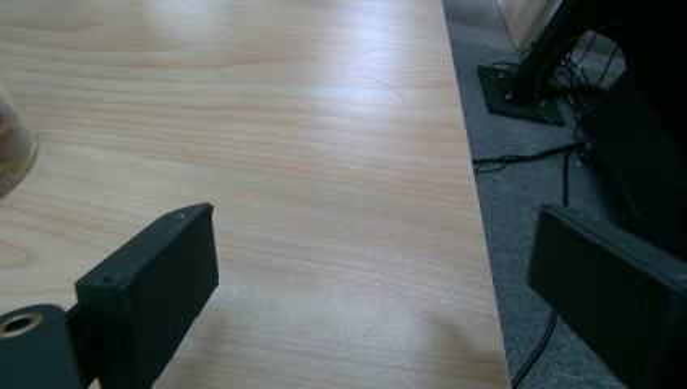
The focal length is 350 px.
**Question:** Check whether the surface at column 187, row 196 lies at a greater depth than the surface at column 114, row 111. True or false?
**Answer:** false

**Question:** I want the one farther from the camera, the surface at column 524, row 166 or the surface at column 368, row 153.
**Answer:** the surface at column 524, row 166

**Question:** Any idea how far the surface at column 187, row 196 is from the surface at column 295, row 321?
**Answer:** 6.1 centimetres

